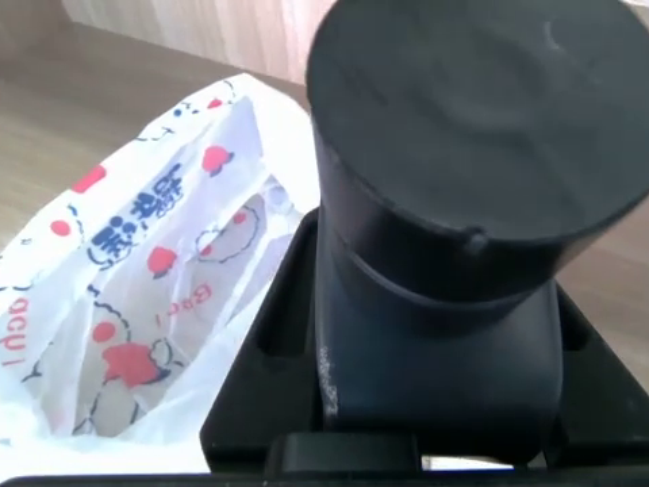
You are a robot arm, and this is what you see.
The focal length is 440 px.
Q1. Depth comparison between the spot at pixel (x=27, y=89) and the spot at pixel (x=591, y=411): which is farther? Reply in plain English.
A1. My answer is the spot at pixel (x=27, y=89).

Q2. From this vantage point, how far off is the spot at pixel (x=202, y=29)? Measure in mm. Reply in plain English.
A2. 598 millimeters.

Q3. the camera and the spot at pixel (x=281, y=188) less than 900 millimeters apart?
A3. yes

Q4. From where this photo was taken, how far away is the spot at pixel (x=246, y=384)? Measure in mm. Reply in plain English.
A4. Approximately 80 millimeters.

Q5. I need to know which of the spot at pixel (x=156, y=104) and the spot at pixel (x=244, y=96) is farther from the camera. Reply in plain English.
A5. That would be the spot at pixel (x=156, y=104).

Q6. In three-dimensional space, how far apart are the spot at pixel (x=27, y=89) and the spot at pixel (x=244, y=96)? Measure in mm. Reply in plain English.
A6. 390 millimeters

